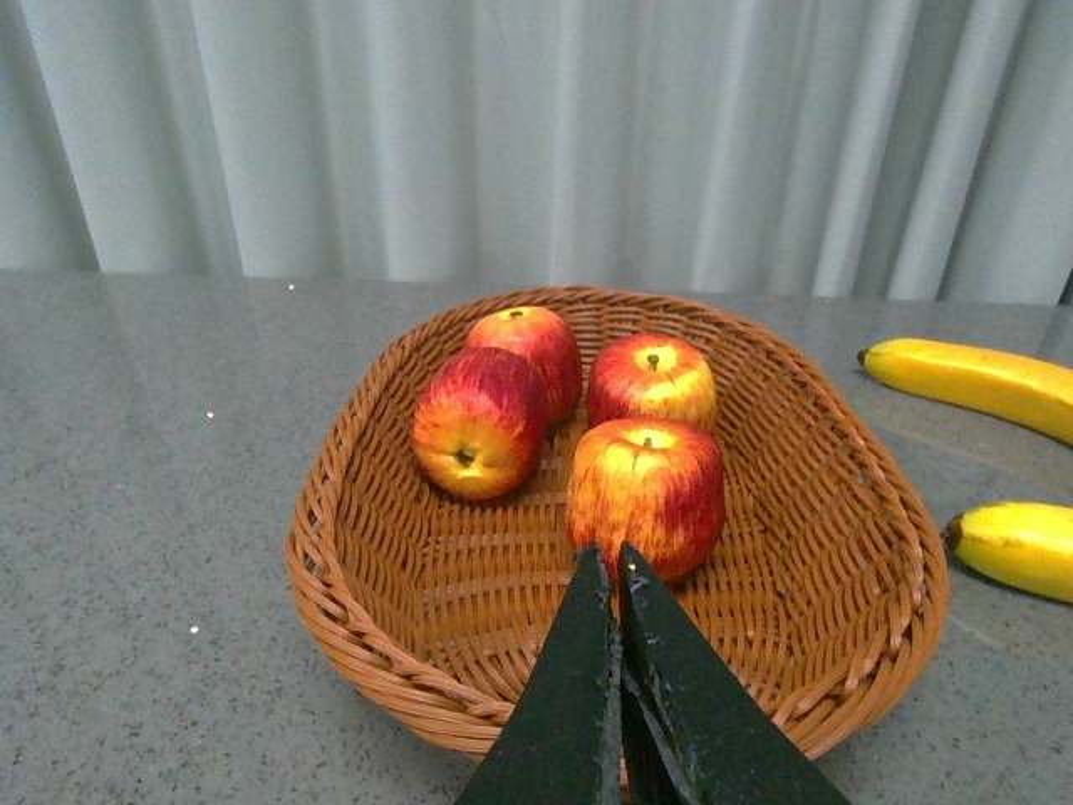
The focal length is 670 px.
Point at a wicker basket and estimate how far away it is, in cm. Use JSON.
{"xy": [426, 594], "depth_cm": 28.2}
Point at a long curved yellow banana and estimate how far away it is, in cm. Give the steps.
Pixel: (1015, 540)
Edge pixels: (1008, 502), (1008, 584)
Apparent size = 584 − 502 = 82 px
True size ≈ 3.7 cm
Distance = focal length × true size ÷ apparent size = 670 × 3.7 ÷ 82 = 30.2 cm
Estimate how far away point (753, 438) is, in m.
0.36
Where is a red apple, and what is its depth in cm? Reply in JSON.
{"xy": [533, 331], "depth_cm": 36.7}
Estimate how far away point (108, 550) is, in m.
0.32
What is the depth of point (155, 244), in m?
0.68
